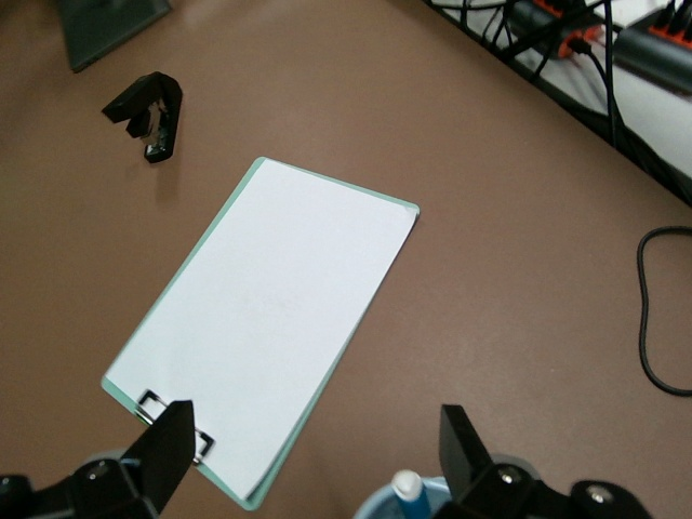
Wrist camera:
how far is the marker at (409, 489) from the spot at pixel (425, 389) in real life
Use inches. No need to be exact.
5 inches.
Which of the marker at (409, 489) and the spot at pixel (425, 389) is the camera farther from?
The spot at pixel (425, 389).
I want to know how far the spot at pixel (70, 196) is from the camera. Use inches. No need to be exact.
23 inches.
